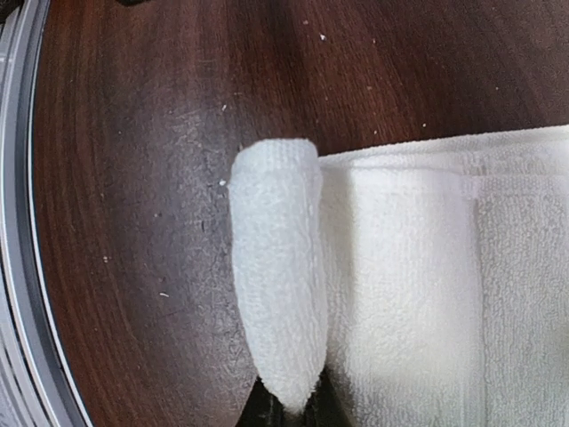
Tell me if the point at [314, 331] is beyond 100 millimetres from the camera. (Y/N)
N

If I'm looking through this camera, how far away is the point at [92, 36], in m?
0.123 metres

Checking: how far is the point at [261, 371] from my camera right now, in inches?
2.7 inches

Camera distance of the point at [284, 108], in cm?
10.3 centimetres

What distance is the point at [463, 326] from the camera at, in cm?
7.6 centimetres

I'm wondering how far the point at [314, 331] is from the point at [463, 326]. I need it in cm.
4.8 centimetres

